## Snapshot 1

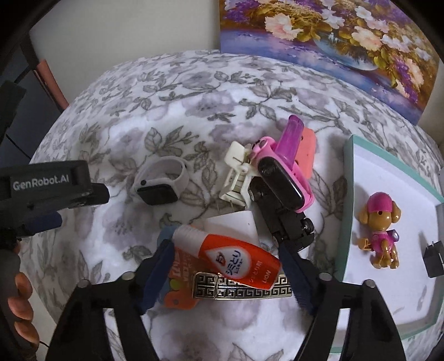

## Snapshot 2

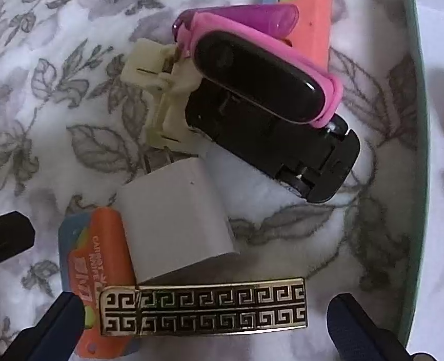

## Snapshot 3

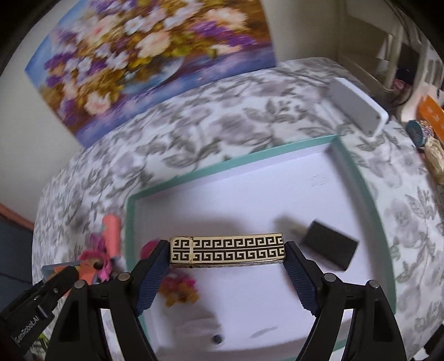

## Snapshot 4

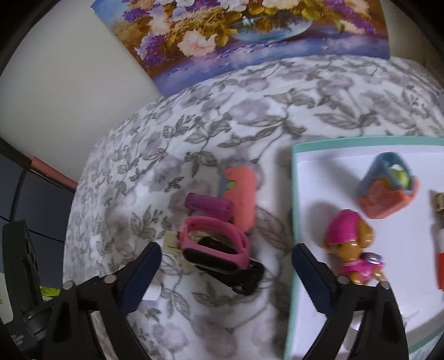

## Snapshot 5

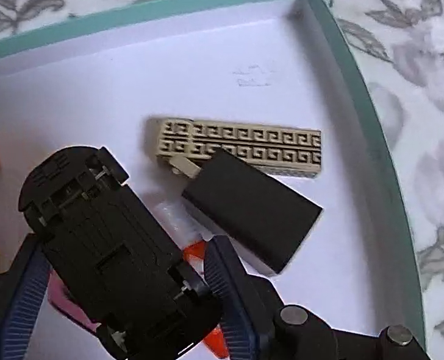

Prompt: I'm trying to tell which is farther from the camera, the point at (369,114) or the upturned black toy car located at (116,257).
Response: The point at (369,114).

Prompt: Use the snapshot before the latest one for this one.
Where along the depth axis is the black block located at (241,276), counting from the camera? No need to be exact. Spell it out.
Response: Five inches.

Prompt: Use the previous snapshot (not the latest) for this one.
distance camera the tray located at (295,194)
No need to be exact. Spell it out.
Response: Five inches.

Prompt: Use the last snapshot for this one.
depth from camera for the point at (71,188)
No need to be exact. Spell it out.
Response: Four inches.

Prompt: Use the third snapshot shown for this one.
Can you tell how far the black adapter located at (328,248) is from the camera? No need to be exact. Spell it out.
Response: Five inches.

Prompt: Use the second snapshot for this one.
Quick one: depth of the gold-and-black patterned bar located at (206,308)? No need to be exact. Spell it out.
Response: Four inches.

